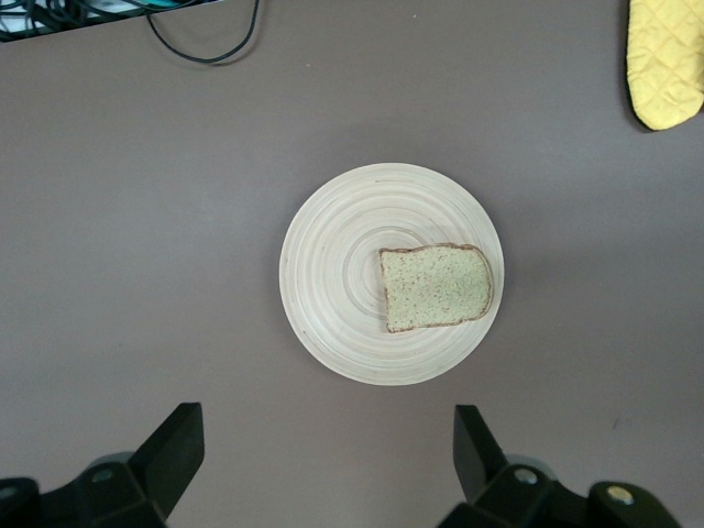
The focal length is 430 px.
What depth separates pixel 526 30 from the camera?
0.564m

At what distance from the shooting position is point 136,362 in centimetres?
63.8

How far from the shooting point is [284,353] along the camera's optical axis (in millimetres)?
634

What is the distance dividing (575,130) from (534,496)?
1.963 feet

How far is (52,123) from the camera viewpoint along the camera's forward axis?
595 mm

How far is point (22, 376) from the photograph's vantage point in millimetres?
645

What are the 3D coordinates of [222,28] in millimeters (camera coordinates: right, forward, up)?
(-180, 572, 326)

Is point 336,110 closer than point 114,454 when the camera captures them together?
Yes

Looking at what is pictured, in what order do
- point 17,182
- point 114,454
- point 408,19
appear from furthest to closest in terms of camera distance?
point 114,454, point 17,182, point 408,19

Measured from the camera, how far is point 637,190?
58.7cm

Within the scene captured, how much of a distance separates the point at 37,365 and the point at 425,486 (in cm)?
62.0

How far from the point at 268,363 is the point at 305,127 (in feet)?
1.135

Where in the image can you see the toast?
(436, 287)

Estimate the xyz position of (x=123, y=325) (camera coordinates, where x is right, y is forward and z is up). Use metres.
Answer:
(-0.345, 0.631, -0.084)

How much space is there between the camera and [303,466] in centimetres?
65.4

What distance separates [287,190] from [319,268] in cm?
12.0

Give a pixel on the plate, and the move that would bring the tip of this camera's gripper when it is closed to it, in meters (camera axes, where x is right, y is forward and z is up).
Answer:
(330,275), offset (-0.024, 0.434, 0.053)

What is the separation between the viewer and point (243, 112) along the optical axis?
1.927 feet

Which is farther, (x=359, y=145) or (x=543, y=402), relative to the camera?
(x=543, y=402)
